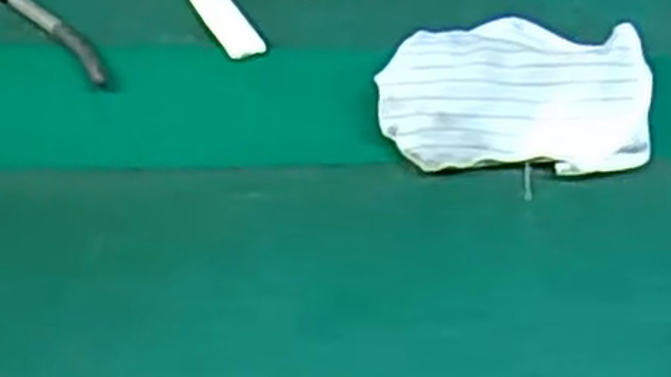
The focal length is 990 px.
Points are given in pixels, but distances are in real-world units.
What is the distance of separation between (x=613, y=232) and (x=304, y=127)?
0.155 metres

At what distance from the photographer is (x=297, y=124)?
50.9 centimetres

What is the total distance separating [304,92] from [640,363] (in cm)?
21.4

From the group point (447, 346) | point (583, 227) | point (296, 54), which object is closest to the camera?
point (447, 346)

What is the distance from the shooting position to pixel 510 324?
42.3 cm

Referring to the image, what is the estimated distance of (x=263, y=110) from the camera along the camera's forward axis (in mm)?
517

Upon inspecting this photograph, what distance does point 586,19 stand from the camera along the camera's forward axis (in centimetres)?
57.7

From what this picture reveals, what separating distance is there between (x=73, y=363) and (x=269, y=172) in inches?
5.51

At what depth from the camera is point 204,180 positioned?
48.6cm

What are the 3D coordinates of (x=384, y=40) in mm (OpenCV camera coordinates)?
(26, -80, 554)

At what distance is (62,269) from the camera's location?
0.436 meters

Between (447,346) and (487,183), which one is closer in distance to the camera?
(447,346)

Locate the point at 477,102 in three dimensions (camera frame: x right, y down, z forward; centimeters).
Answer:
(6.7, -4.1, 49.0)

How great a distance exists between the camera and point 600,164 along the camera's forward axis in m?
0.483

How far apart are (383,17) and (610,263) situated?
7.85 inches

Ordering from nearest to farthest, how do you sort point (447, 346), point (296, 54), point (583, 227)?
point (447, 346)
point (583, 227)
point (296, 54)

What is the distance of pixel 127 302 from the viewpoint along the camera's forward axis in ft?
1.395

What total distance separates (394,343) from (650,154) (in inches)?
6.70

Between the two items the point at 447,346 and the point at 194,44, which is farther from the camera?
the point at 194,44

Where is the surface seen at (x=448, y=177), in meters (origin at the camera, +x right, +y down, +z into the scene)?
(0.054, -0.005, 0.486)

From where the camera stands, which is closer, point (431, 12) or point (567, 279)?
point (567, 279)

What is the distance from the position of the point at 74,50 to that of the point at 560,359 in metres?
0.301

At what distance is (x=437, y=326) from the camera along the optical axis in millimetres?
421
